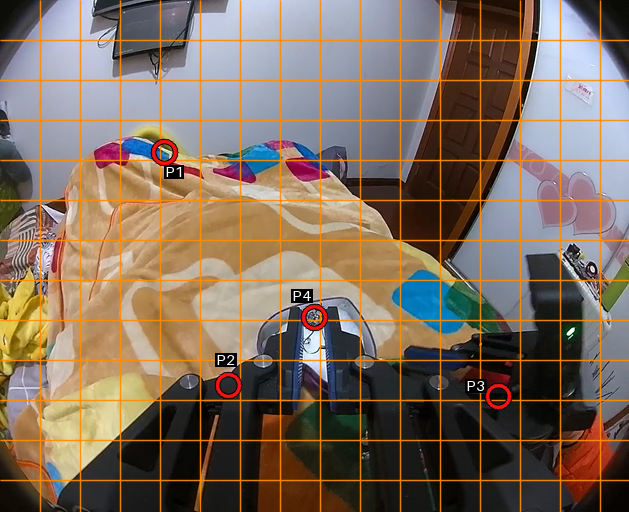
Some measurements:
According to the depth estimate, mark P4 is two hundred seventeen millimetres from the camera.
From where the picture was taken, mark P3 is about one hundred two millimetres away.
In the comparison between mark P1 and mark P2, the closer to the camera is mark P2.
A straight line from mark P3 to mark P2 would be one hundred fifty-nine millimetres long.
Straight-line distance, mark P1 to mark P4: six hundred thirty-six millimetres.
